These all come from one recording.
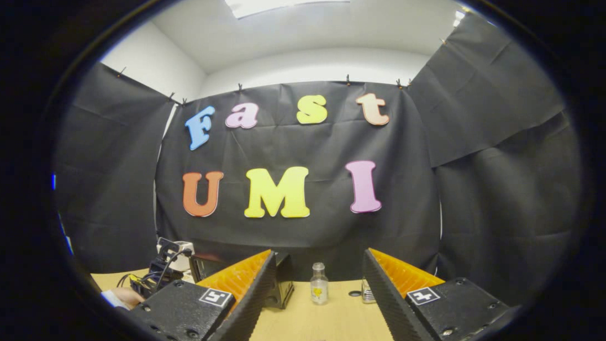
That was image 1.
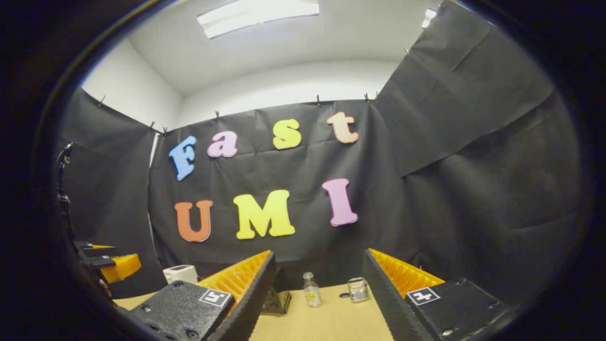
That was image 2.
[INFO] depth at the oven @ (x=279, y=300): 48.2 centimetres
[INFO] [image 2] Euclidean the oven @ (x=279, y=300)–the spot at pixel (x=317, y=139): 103.9 centimetres
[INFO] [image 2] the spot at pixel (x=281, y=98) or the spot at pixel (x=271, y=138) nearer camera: The spot at pixel (x=271, y=138)
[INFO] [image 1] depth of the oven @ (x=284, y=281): 50.1 centimetres
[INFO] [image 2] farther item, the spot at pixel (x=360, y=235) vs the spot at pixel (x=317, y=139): The spot at pixel (x=317, y=139)
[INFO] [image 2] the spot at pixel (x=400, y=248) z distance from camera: 83.6 centimetres
